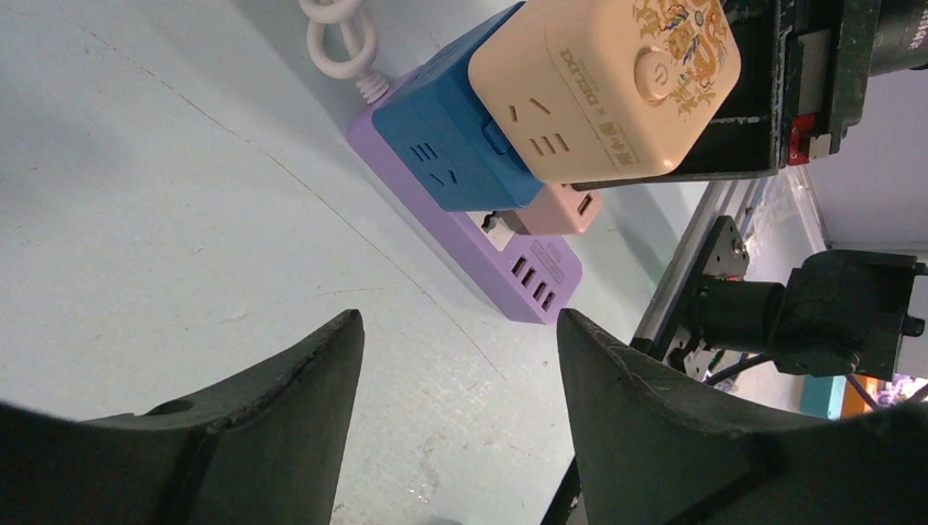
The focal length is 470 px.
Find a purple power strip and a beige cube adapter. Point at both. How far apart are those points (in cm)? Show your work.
Purple power strip: at (536, 261), depth ≈ 27.1 cm
Beige cube adapter: at (604, 76), depth ≈ 12.3 cm
Offset in the image plane ≈ 4.9 cm
Depth offset = 27.1 - 12.3 = 14.8 cm
Distance = √(offset in the image plane² + depth offset²) = √(4.9² + 14.8²) = 15.6 cm
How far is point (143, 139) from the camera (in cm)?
18.2
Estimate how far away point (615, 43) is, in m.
0.119
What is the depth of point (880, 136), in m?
0.533
